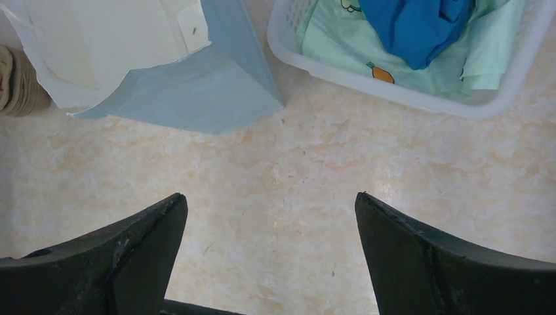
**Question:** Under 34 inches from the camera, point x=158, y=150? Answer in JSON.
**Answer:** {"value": true}

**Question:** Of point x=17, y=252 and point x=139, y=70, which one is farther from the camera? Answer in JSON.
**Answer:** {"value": "point x=17, y=252"}

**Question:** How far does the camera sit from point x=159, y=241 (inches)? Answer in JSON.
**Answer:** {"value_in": 4.5}

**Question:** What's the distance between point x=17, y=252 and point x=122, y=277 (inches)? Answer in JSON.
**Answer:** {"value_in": 24.4}

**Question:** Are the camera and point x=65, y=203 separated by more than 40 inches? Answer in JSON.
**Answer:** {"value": false}

